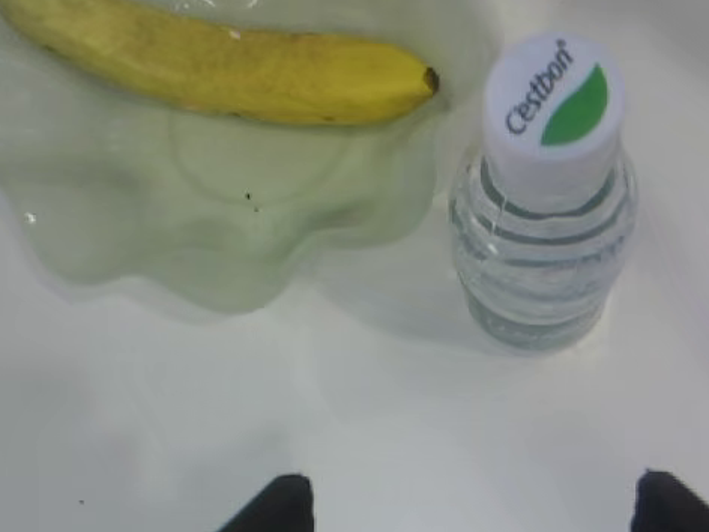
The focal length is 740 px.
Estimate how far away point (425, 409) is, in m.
0.328
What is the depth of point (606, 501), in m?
0.314
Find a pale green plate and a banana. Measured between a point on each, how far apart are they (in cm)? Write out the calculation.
Pale green plate: at (202, 221), depth ≈ 35.0 cm
Banana: at (217, 62), depth ≈ 33.5 cm
Offset across the image ≈ 7.0 cm
Depth offset = 35.0 - 33.5 = 1.5 cm
Straight-line distance = √(offset across the image² + depth offset²) = √(7.0² + 1.5²) = 7.2 cm
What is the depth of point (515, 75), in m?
0.166
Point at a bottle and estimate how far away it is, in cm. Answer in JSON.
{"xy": [553, 108], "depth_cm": 16.2}
